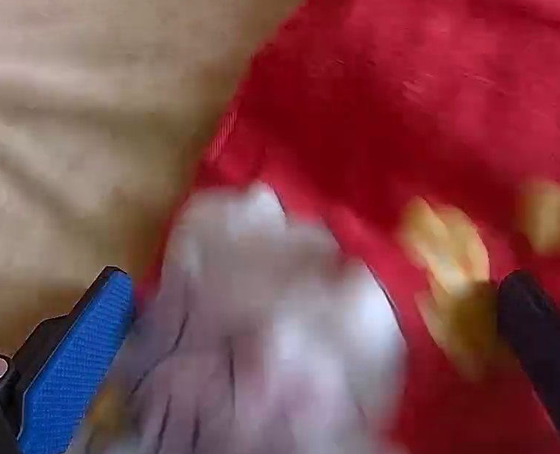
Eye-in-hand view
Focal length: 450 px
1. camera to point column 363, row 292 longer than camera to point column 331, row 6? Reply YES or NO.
NO.
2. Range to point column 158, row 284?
About 125 millimeters.
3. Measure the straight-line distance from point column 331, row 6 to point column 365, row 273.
About 96 millimeters.
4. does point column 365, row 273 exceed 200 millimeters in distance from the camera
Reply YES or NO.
NO.
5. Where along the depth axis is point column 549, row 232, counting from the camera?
About 117 millimeters.
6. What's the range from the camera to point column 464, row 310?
About 111 millimeters.
